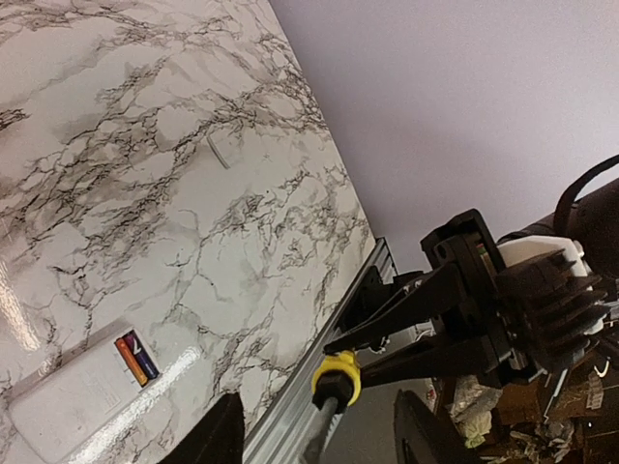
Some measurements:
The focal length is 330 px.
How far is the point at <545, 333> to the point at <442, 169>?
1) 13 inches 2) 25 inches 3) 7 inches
2
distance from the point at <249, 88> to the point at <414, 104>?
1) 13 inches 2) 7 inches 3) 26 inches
1
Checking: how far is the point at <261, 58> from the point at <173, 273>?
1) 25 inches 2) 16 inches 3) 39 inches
2
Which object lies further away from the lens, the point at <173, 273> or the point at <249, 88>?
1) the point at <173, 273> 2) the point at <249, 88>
2
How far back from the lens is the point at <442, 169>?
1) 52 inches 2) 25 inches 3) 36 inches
2
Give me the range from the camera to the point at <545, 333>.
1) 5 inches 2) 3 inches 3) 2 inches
2
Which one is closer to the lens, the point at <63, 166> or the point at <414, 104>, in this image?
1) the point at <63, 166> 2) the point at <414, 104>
1
